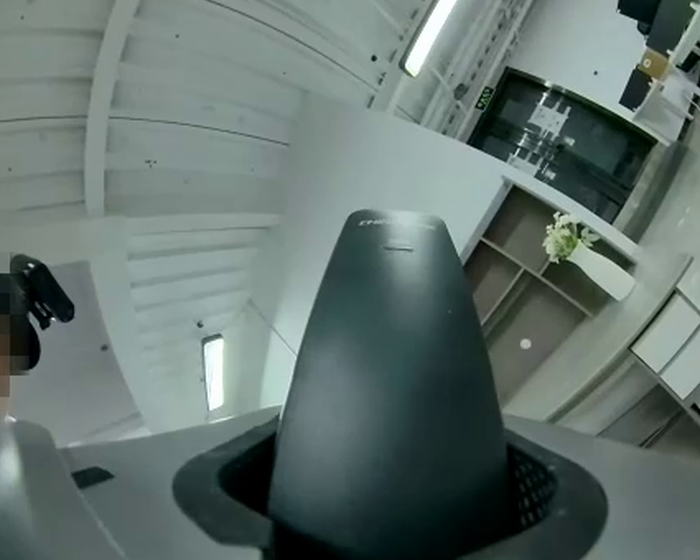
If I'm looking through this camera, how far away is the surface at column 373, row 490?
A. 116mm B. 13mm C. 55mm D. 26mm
C
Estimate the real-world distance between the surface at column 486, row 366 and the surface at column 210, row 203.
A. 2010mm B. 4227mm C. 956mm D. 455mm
A
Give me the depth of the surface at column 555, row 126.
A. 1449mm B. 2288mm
B
